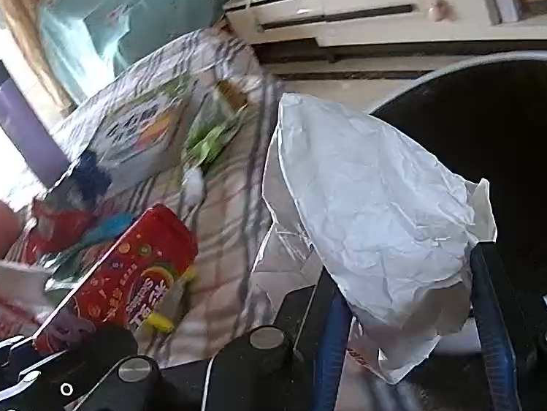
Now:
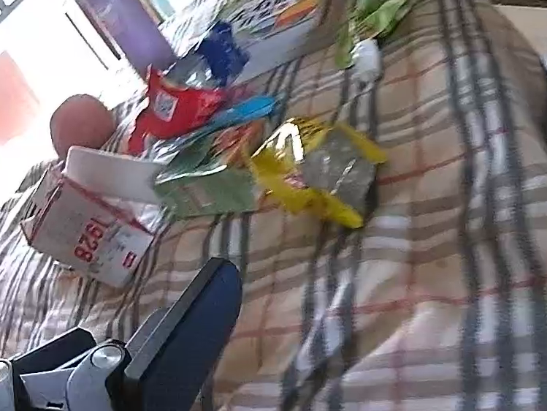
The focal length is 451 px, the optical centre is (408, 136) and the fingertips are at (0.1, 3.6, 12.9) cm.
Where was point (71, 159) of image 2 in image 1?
out of view
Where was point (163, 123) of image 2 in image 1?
[46, 241]
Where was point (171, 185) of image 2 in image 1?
[55, 292]
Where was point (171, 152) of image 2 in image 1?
[54, 264]
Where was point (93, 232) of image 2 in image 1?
[3, 328]
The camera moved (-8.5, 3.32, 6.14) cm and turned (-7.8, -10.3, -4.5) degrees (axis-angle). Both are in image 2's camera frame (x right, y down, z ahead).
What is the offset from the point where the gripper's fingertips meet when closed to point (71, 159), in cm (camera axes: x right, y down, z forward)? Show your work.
Match in image 1: out of view, so can't triangulate
Depth by eye ≈ 24.0 cm
Right of the camera ≈ -22.6 cm
Down from the camera ≈ 1.5 cm
From the fingertips = (right, down, depth) − fingertips = (-22.6, 1.5, 24.0) − (0.1, 3.6, 12.9) = (-22.7, -2.1, 11.1) cm
Between the fingers? no
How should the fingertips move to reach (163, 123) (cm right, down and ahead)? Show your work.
Match in image 1: (46, 241)
Lens distortion: too large to triangulate
Depth by eye ≈ 28.0 cm
Right of the camera ≈ -17.1 cm
Down from the camera ≈ -0.9 cm
From the fingertips = (right, down, depth) − fingertips = (-17.1, -0.9, 28.0) − (0.1, 3.6, 12.9) = (-17.2, -4.5, 15.1) cm
Between the fingers? no
